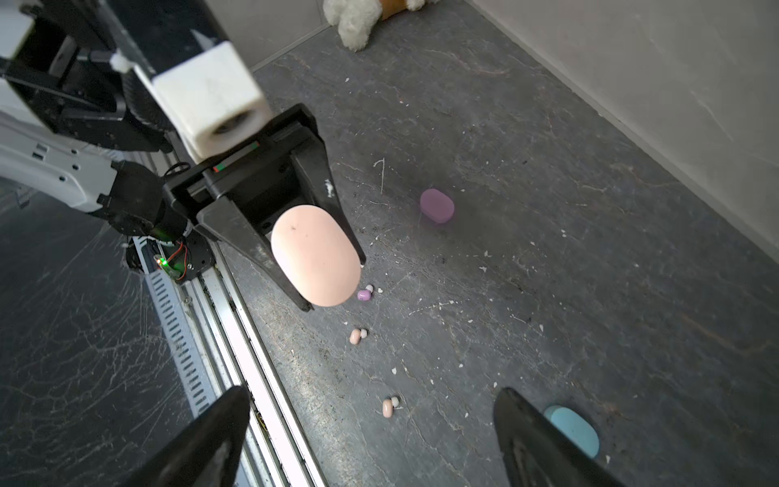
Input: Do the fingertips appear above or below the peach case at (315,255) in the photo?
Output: Below.
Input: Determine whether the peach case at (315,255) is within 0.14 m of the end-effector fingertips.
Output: Yes.
